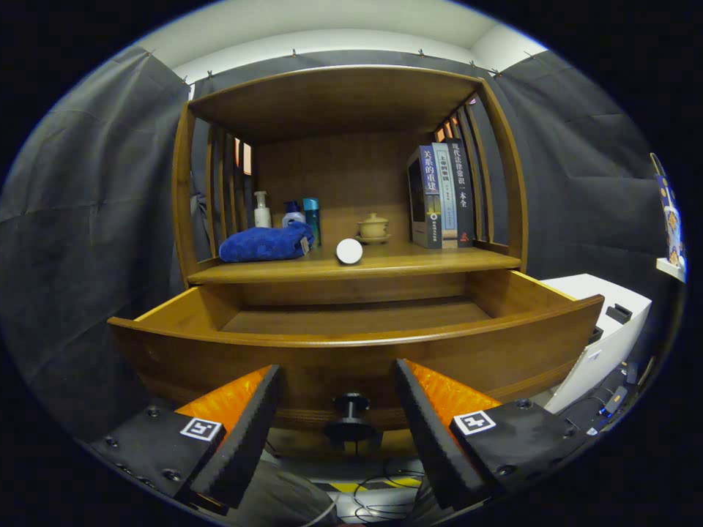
Can you tell how far the countertop @ 433,262 is from the camera?
340 mm.
How much is the distance from the countertop @ 433,262 to the small white square marker @ 202,429?
343 mm.
Does the drawer @ 359,344 lie beyond 200 mm of the camera?
No.
